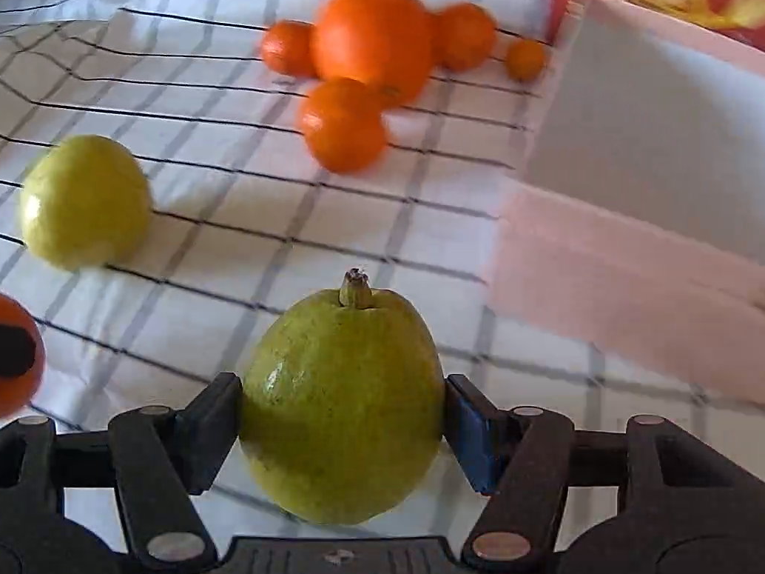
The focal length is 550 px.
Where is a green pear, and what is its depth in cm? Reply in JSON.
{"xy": [342, 407], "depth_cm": 10.8}
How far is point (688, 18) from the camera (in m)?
0.261
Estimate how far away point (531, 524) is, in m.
0.060
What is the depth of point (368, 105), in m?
0.255
